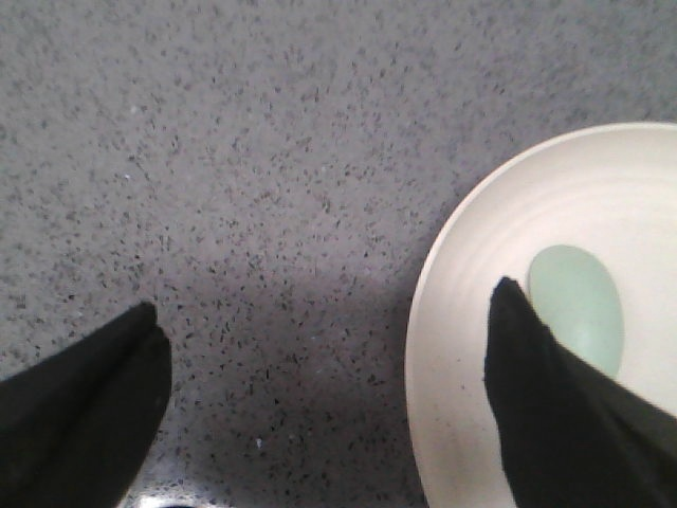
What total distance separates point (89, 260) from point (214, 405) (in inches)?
3.35

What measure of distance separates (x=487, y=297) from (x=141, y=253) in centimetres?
15.4

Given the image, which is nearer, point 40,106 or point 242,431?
point 242,431

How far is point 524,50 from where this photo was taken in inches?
11.16

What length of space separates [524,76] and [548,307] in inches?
5.02

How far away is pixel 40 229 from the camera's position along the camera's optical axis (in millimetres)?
235

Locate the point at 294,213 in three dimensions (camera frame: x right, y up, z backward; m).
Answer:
(-0.021, 0.008, -0.241)

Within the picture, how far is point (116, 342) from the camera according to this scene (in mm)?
86

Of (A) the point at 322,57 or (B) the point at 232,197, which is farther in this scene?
(A) the point at 322,57

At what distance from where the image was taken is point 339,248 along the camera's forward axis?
23.6 cm

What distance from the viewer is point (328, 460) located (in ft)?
0.662

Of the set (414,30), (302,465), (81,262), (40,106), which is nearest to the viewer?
(302,465)

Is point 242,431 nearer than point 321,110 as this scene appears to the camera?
Yes

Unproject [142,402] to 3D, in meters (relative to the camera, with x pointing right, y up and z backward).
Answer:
(-0.035, -0.030, -0.092)

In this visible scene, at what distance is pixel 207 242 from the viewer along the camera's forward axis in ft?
0.769

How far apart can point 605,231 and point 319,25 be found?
0.180 meters

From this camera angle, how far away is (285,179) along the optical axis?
0.248 metres

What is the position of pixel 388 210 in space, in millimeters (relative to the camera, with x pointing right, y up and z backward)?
(23, 10, -244)

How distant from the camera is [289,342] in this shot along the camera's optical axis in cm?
21.9

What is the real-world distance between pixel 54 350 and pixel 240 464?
9.0 cm

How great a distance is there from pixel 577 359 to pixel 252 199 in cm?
17.9

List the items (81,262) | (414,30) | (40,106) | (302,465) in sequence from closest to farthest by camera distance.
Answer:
(302,465) → (81,262) → (40,106) → (414,30)

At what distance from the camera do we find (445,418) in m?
0.209
